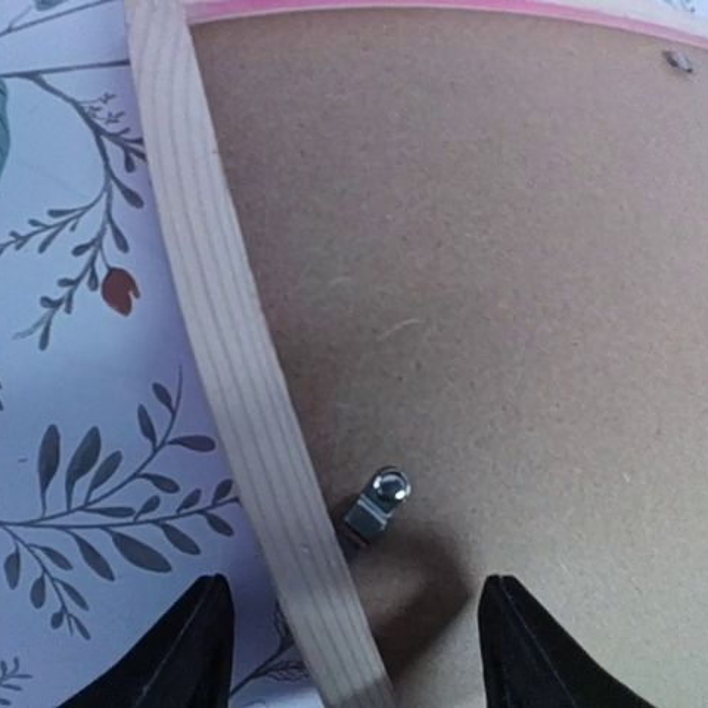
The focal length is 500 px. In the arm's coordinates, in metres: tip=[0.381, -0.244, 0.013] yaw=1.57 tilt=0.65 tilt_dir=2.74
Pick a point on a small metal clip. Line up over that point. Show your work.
Small metal clip: pixel (387, 487)
Going straight down, the gripper lands at: (357, 601)
Gap right in the picture ≈ 0.006 m
Gap up in the picture ≈ 0.024 m
Picture right, in the arm's axes = (cos(yaw), sin(yaw)) = (cos(1.57), sin(1.57)) = (0.001, 1.000)
Picture up, in the arm's axes = (-sin(yaw), cos(yaw)) = (-1.000, 0.001)
Move = gap right · picture right + gap up · picture up = 0.006 · (0.001, 1.000) + 0.024 · (-1.000, 0.001) = (-0.024, 0.006) m
Target = tip + move = (0.381, -0.244) + (-0.024, 0.006) = (0.357, -0.238) m
Distance to move = √((-0.024)² + 0.006²) = 0.025 m
Already lined up (within 0.02 m)? 0.025 ≥ 0.02, so no
